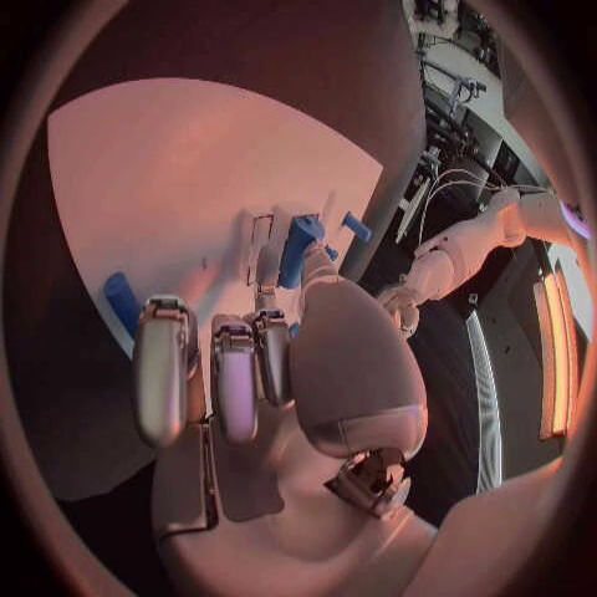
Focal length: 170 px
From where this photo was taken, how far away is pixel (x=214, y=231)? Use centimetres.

around 10.9 centimetres

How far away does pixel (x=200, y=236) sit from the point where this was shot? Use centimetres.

around 10.3 centimetres

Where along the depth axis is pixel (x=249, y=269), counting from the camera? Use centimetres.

around 14.3 centimetres

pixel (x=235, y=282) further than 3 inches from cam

yes

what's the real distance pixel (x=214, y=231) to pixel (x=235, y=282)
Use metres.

around 0.053 metres

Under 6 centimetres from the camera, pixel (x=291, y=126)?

no

